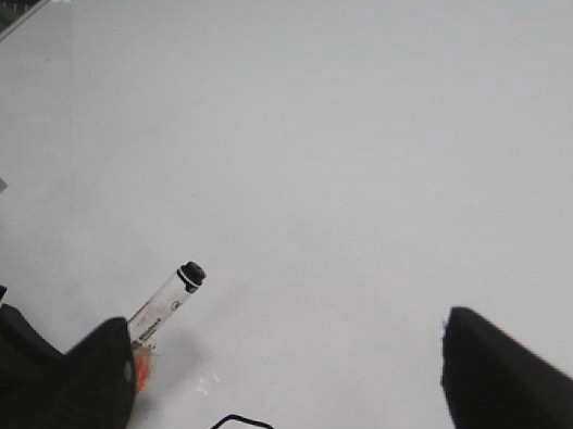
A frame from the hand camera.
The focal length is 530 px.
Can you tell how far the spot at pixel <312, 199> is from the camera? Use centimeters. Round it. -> 38 centimeters.
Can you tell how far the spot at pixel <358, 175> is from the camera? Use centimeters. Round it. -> 38 centimeters.
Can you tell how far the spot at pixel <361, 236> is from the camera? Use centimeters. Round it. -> 35 centimeters.
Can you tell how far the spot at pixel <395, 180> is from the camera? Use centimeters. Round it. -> 36 centimeters.
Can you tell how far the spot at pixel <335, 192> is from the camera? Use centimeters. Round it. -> 38 centimeters.
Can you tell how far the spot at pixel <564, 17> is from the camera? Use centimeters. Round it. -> 38 centimeters.
